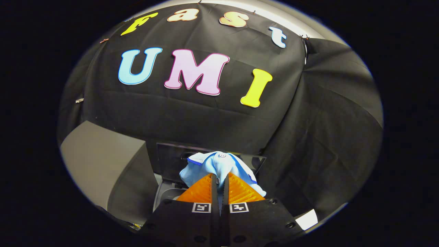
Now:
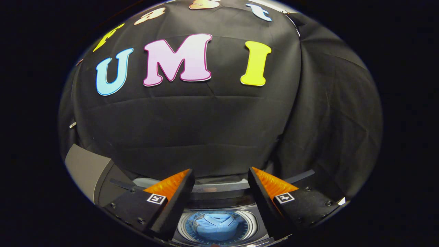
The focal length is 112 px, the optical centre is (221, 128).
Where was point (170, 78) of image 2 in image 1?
[188, 87]
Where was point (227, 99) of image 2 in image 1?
[227, 113]
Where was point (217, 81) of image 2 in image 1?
[223, 97]
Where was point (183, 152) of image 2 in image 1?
[180, 147]
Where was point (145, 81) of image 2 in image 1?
[166, 83]
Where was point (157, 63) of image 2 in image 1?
[181, 71]
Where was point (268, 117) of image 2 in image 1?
[254, 132]
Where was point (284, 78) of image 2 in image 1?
[276, 103]
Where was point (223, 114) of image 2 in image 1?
[220, 123]
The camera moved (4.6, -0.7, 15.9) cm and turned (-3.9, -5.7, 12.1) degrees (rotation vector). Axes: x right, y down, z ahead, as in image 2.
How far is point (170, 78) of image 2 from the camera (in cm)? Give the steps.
Same point in image 1: (188, 87)
Lens distortion: too large to triangulate
Depth by eye ≈ 45.1 cm
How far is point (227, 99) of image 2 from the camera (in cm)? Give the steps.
Same point in image 1: (227, 113)
Lens distortion: too large to triangulate
Depth by eye ≈ 55.5 cm
